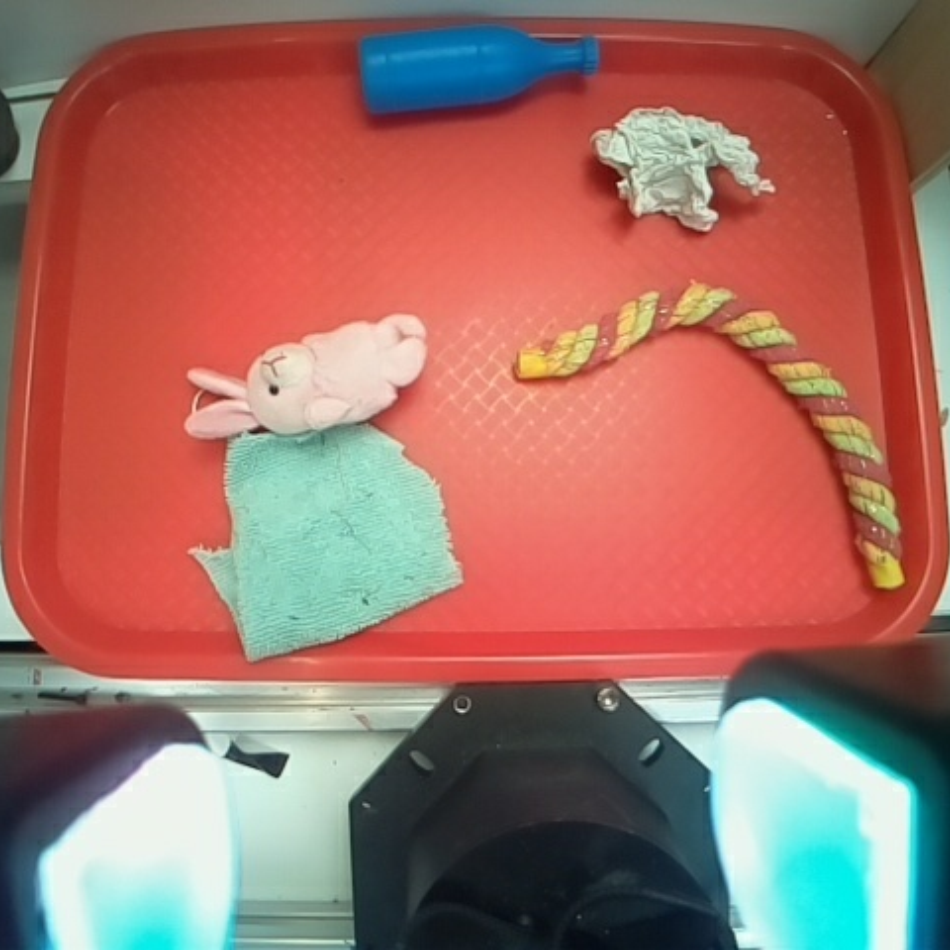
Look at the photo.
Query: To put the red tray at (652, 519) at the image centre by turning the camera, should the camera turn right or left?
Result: right
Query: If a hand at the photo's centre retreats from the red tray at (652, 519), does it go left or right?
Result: left
